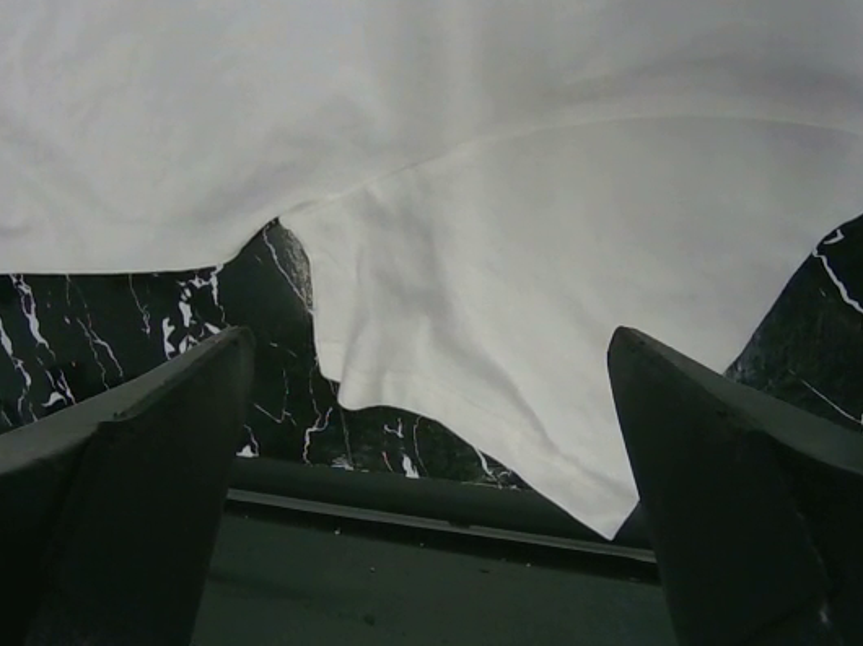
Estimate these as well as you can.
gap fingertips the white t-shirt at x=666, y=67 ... 13.7 centimeters
